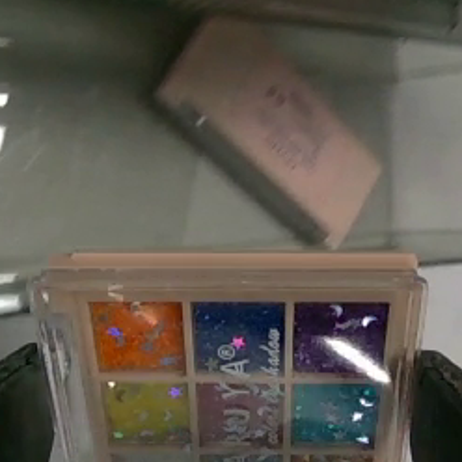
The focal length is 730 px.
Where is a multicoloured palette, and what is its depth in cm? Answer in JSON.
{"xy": [244, 401], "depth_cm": 13.9}
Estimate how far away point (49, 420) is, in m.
0.141
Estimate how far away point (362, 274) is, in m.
0.131
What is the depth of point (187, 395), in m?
0.138
